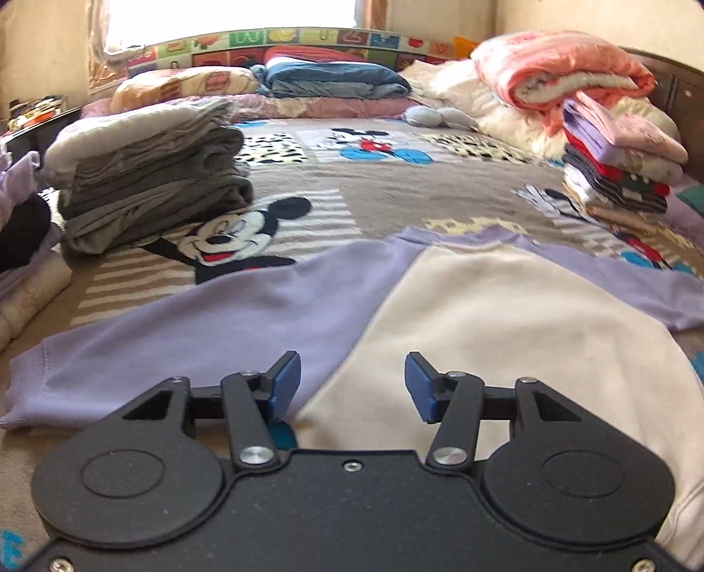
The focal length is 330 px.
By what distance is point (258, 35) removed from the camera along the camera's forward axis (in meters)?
1.15

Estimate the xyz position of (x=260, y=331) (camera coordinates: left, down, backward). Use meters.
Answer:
(0.063, 0.033, -0.215)

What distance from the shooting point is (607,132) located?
37.0 cm

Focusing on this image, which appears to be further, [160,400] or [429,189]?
[429,189]

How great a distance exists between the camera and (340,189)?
0.44 metres

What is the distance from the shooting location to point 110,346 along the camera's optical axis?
0.605 ft

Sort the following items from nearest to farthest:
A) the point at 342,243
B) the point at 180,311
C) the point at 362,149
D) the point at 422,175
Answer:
the point at 180,311, the point at 342,243, the point at 422,175, the point at 362,149

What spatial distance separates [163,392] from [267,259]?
222 mm

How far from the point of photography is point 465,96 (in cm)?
109.2

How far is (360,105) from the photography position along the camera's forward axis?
106.8cm

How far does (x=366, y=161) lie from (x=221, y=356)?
0.47 metres

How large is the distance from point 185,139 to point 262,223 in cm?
13.8

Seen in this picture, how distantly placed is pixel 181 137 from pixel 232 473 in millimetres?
370

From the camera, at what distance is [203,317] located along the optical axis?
21.9cm

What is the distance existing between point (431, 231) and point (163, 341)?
0.29 m

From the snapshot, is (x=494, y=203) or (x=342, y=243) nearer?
(x=342, y=243)

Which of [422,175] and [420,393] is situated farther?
[422,175]

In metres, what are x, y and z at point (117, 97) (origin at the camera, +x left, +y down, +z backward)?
(0.912, -0.718, -0.861)

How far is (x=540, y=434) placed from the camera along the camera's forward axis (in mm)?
60

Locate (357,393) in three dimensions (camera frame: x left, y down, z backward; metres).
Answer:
(-0.002, 0.061, -0.174)

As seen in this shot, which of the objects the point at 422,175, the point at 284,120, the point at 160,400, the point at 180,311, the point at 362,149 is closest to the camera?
the point at 160,400

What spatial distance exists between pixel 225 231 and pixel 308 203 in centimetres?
11.0

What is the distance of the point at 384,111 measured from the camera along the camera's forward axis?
108.6cm
